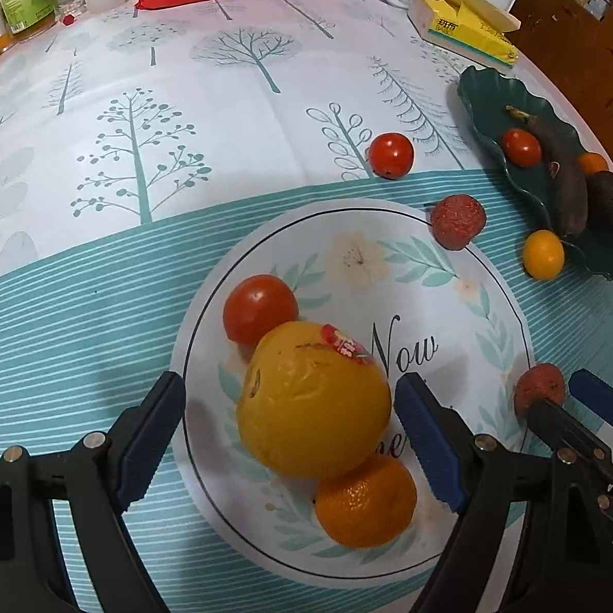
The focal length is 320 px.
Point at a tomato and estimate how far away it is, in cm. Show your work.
Position in the image: (260, 309)
Edges: (227, 337), (286, 285)
Size in the image = sqrt((286 - 227)^2 + (337 - 285)^2) = 79 px
Actual size ≈ 3.0 cm
Depth = focal length * actual size / size in the image = 320 * 3.0 / 79 = 12.2 cm
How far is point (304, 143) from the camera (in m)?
0.172
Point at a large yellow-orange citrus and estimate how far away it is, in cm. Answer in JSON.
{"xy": [314, 400], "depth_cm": 8.3}
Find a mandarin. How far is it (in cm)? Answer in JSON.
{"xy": [366, 503], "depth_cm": 8.7}
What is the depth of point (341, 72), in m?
0.205
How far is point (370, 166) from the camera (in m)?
0.172
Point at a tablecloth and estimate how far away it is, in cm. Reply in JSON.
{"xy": [83, 264], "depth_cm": 13.4}
